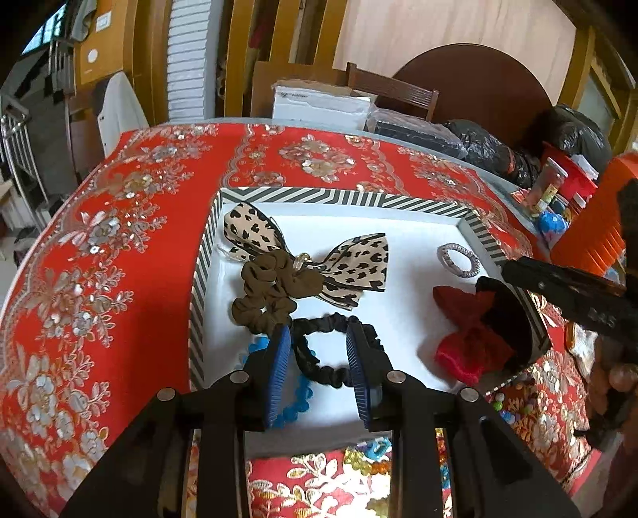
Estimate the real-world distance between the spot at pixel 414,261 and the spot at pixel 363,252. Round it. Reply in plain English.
approx 0.09 metres

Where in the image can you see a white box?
323,104

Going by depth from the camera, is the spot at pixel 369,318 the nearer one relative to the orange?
The camera can't see the orange from here.

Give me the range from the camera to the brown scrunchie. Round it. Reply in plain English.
About 0.17 metres from the camera.

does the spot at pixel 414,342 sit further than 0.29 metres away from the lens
No.

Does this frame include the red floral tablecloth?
Yes.

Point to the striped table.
I can't answer that: there isn't a striped table in the photo.

